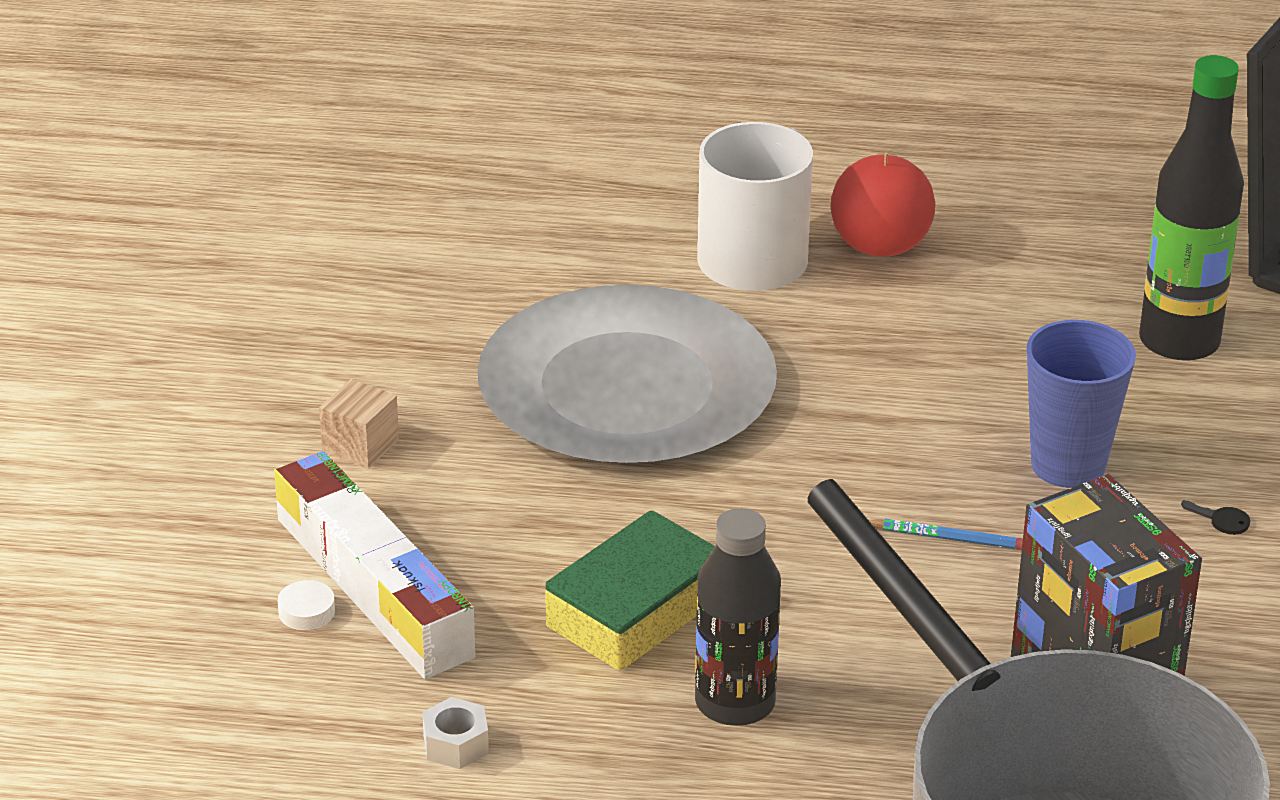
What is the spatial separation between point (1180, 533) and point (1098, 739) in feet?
0.907

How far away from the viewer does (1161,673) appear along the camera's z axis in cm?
182.3

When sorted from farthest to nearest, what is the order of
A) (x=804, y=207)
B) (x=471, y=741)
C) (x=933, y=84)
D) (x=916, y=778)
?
(x=933, y=84)
(x=804, y=207)
(x=471, y=741)
(x=916, y=778)

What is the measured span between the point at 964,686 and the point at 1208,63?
1.845 feet

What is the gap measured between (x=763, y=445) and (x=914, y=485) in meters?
0.112

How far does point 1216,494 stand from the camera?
213.8cm

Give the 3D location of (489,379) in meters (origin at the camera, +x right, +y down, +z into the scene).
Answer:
(-0.108, -0.015, 2.217)

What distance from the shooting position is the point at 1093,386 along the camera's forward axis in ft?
6.815

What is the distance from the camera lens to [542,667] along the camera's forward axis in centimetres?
199.2

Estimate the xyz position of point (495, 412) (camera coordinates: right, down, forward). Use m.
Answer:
(-0.102, 0.009, 2.184)

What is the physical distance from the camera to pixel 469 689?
197.5 centimetres

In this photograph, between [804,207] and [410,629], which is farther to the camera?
[804,207]

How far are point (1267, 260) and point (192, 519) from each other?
2.735ft

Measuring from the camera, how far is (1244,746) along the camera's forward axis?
1784 millimetres

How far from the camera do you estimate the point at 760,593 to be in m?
1.891

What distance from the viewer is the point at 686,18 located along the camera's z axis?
265.6 cm

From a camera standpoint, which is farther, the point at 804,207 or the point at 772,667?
the point at 804,207
